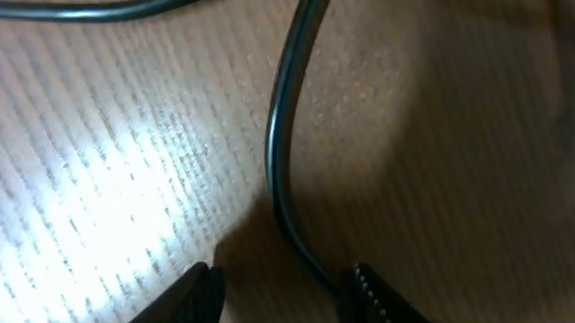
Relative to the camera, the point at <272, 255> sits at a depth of 100 millimetres.
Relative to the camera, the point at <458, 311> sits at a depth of 105 millimetres.
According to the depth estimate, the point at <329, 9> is 90 millimetres from the camera.
